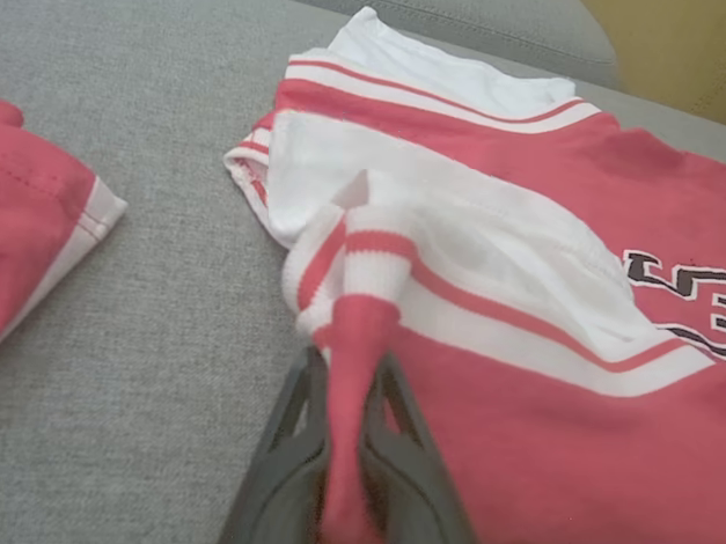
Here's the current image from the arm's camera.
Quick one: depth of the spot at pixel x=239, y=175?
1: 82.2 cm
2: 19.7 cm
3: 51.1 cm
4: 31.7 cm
2
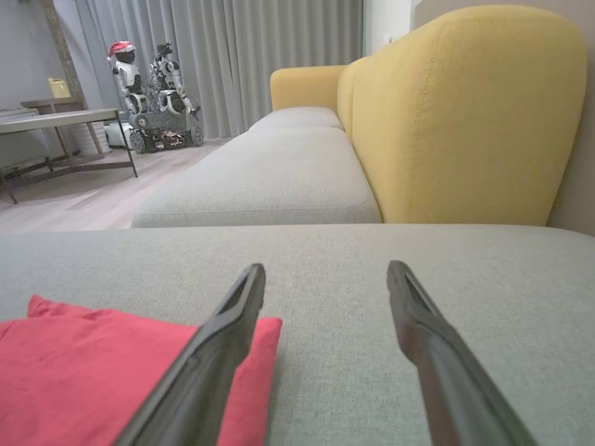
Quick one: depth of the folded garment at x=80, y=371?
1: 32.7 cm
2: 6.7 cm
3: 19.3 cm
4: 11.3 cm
3
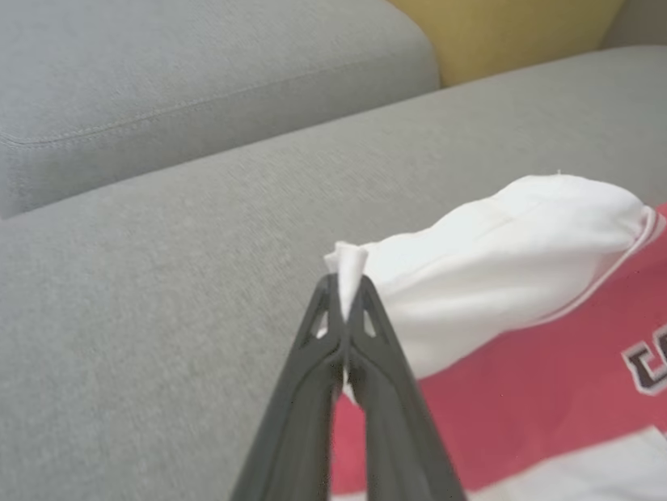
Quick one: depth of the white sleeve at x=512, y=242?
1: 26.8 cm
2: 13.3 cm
2
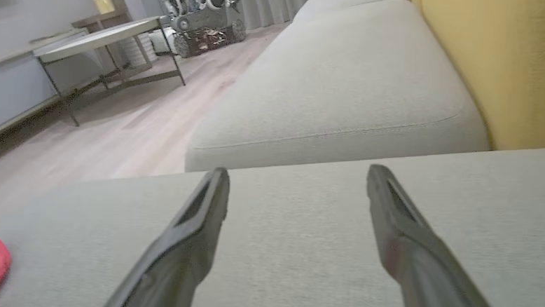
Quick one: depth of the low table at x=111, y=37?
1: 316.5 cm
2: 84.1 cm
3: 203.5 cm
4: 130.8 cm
3
